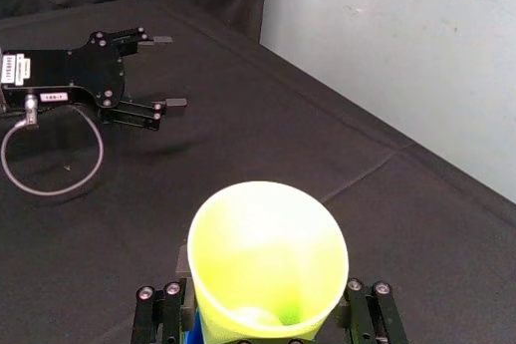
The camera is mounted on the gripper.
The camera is 29 cm above the tabletop.
